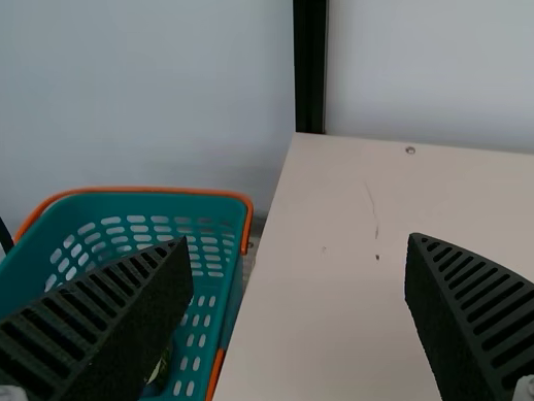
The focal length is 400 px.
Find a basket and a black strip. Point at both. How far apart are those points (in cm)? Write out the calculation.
Basket: pixel (88, 227), depth ≈ 57.2 cm
Black strip: pixel (309, 108), depth ≈ 56.4 cm
Offset in the image plane ≈ 35.9 cm
Depth offset = 57.2 - 56.4 = 0.8 cm
Distance = sqrt(offset in the image plane^2 + depth offset^2) = sqrt(35.9^2 + 0.8^2) = 35.9 cm
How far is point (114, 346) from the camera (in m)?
0.090
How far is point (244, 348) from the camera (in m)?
0.358
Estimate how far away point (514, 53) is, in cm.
51.9
